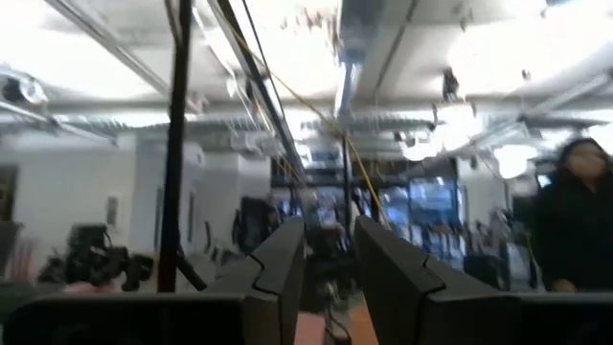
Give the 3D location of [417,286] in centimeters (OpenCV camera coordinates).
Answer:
(2.3, 2.3, 6.2)

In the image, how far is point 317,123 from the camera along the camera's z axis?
4.724 m

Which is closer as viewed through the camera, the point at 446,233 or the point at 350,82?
the point at 350,82

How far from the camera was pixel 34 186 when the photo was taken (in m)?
4.516

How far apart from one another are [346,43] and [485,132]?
120.03 inches

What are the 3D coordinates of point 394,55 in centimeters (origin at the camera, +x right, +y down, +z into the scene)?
(99.9, -131.3, 342.1)

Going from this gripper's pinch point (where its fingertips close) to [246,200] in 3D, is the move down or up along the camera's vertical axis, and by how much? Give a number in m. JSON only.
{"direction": "down", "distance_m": 0.416}

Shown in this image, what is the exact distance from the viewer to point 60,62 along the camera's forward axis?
3.417 m

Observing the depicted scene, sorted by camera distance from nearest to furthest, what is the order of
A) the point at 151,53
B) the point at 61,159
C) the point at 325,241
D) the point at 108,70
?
the point at 325,241 → the point at 151,53 → the point at 108,70 → the point at 61,159

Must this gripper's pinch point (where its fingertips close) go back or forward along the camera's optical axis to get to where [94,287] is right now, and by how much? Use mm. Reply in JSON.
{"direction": "forward", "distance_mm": 784}

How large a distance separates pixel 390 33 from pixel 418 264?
11.238 ft

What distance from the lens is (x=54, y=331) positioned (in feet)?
0.118

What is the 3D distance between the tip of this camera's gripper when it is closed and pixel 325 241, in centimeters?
67.2

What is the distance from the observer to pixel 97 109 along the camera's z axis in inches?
167.33

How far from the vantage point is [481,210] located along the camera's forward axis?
4672 mm

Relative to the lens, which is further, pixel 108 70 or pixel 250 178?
pixel 250 178

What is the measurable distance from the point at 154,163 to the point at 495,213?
5.344 metres

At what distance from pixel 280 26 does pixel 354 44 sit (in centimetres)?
71.4

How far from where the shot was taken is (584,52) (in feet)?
10.333

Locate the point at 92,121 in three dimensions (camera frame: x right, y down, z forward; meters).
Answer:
(-3.028, -0.752, 4.404)

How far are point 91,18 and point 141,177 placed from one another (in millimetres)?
2700

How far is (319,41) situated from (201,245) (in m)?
3.442

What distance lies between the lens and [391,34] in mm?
3088

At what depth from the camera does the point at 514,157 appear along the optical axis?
15.804 feet

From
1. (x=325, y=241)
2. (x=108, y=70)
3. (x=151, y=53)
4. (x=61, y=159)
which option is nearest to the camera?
(x=325, y=241)

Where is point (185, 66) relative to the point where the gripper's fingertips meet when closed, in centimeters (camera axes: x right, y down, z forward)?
(-34.2, -31.8, 75.6)

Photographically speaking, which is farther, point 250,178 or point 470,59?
point 250,178
